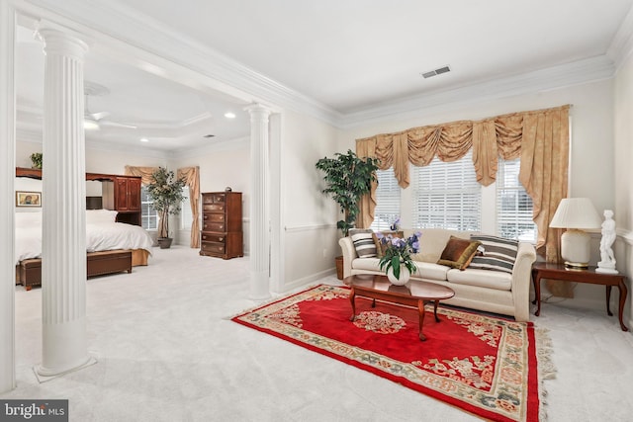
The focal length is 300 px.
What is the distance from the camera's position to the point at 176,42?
310 centimetres

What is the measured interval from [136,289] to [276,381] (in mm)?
3542

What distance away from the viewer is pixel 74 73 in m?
2.38

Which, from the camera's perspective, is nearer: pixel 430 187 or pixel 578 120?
pixel 578 120

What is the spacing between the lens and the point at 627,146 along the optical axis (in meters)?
3.18

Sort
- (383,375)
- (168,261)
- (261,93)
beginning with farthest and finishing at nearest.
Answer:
1. (168,261)
2. (261,93)
3. (383,375)

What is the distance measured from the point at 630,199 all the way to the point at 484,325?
200 centimetres

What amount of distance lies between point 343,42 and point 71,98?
2615 mm

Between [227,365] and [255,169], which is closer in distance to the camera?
[227,365]

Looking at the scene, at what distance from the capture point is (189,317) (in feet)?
11.4

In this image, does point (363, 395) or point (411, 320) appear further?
point (411, 320)

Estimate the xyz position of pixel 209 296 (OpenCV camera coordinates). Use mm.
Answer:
(-1529, 1226, 4246)

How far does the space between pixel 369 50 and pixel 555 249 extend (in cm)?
342

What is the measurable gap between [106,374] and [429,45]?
4.39 m

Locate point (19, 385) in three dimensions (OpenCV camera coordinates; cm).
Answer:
(-213, 125, 213)

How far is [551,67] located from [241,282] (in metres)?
5.44

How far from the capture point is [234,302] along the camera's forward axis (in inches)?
157

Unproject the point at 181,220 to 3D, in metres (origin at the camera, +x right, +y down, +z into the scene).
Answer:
(-4.37, 0.32, 9.65)

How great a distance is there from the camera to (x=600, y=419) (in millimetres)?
1797

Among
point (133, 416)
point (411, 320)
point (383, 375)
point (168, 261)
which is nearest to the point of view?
point (133, 416)

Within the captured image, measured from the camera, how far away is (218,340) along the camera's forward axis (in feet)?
9.43

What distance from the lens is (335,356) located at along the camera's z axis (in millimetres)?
2557

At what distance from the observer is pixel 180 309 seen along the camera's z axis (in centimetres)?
373
